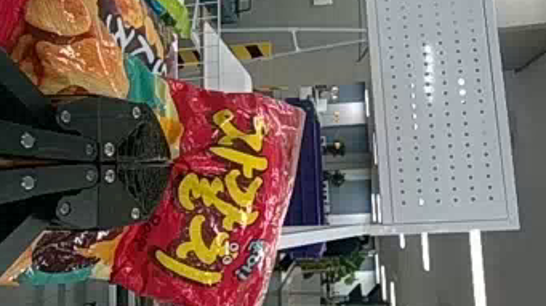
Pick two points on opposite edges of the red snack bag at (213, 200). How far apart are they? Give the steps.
True span: about 15.5 cm
Edge pixels: (179, 305), (248, 94)
Span in pixels = sqrt((248 - 179)^2 + (305 - 94)^2) = 222 px
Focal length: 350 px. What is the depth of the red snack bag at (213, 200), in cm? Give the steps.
Depth = focal length * true span / span in pixels = 350 * 15.5 / 222 = 24.4 cm
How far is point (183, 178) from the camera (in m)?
0.235
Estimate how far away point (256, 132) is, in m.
0.247
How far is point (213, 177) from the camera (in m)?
0.237
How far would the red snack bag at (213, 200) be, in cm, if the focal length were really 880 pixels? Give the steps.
Depth = focal length * true span / span in pixels = 880 * 15.5 / 222 = 61.4 cm
